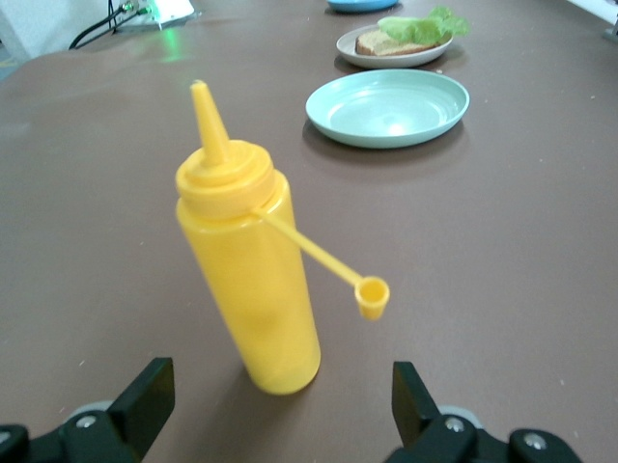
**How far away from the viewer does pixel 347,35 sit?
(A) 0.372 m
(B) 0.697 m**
B

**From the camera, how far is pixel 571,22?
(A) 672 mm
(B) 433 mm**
A

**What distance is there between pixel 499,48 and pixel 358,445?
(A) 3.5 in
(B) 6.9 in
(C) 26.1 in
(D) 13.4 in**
C

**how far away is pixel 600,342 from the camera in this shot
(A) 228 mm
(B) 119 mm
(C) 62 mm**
A

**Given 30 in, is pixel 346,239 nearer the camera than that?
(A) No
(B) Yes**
B

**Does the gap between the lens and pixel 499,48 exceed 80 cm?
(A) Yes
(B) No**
B

